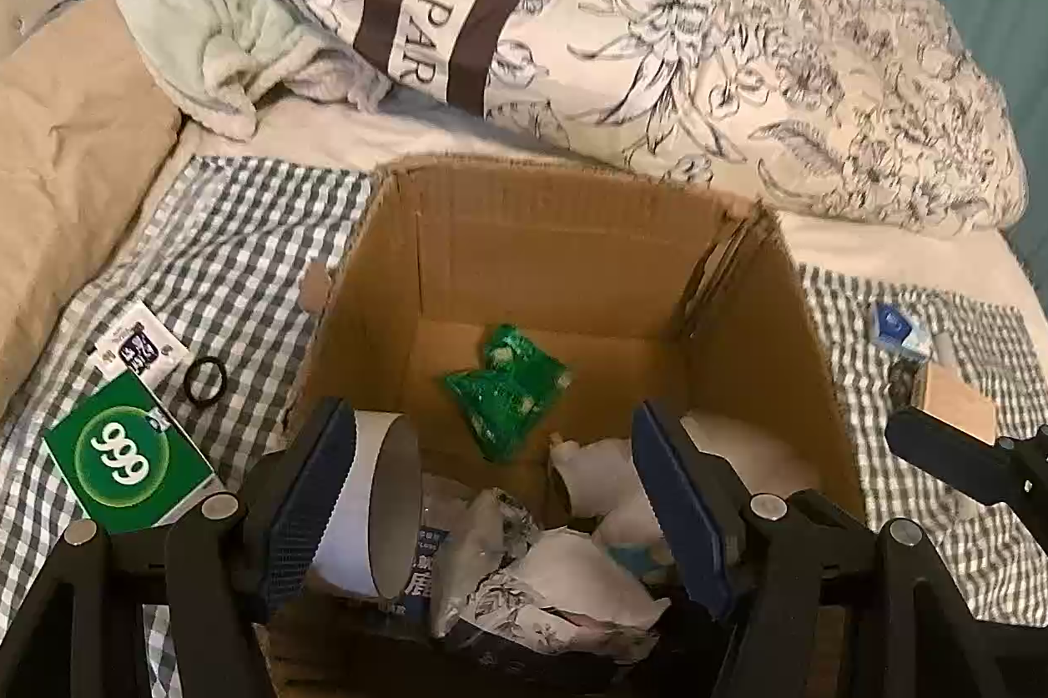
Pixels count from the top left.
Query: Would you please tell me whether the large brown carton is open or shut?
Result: The large brown carton is open at the top.
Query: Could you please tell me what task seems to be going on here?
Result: Sorting items with a gripper
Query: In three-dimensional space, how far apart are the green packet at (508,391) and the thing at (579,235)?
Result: 106 mm
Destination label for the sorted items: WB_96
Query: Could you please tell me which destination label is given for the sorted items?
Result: WB_96
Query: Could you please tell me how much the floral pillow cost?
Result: Sorry, the photo can't show its price.
